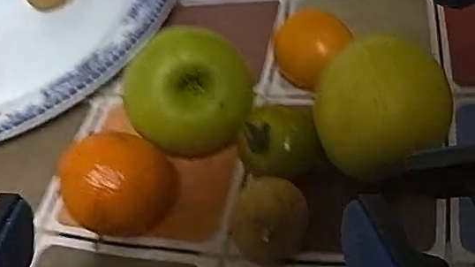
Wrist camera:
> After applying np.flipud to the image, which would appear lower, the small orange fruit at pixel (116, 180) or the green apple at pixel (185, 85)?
the green apple
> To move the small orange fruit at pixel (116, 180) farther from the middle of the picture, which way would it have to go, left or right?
left
